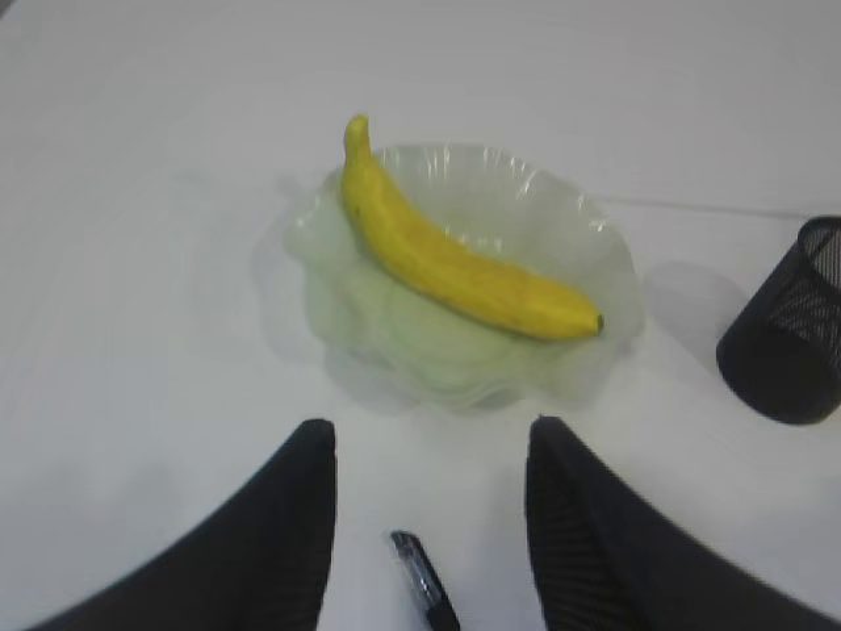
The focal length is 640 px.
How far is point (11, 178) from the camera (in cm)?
46.7
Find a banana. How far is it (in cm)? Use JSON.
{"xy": [501, 295], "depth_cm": 41.0}
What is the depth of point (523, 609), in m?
0.315
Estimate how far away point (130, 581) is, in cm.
6.9
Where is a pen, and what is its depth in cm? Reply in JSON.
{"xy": [427, 588], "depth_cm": 31.1}
